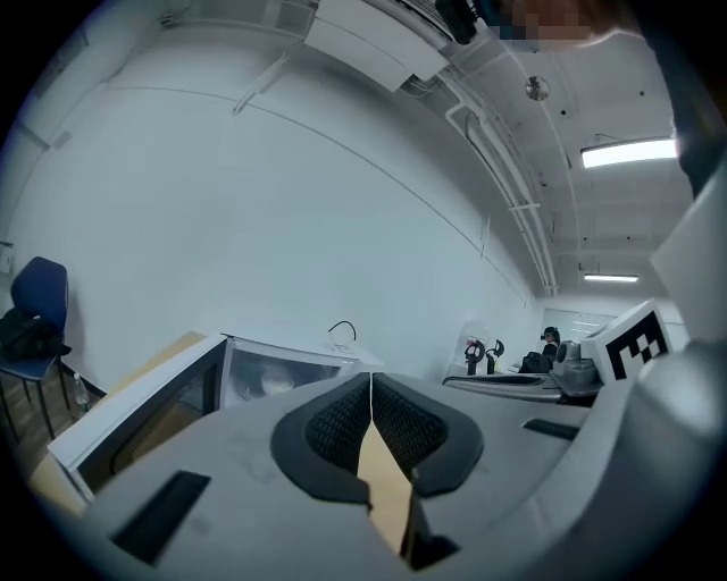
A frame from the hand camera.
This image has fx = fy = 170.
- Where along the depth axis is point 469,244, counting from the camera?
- 164.4 centimetres.
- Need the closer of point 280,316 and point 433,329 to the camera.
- Point 280,316.
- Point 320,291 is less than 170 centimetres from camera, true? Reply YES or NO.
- YES.
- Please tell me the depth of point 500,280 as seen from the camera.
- 209.9 centimetres.
